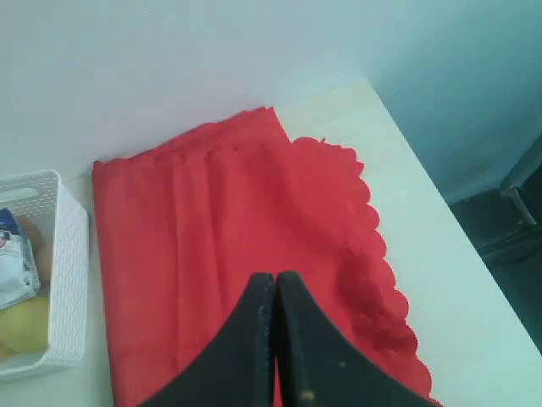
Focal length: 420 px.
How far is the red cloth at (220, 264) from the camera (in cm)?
48.5
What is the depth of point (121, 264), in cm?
49.2
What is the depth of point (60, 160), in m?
0.543
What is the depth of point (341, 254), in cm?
46.9
